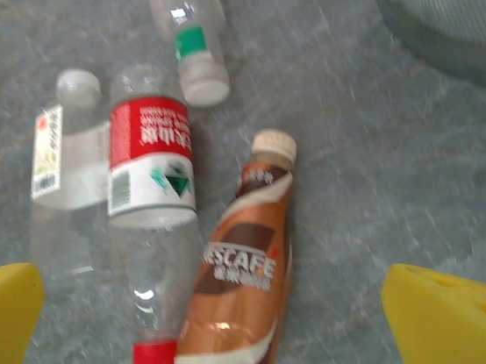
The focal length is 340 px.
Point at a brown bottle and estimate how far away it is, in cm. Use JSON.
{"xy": [232, 326], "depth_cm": 18.7}
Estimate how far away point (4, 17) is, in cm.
48.0
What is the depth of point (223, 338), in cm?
18.5
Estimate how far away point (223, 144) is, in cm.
29.5
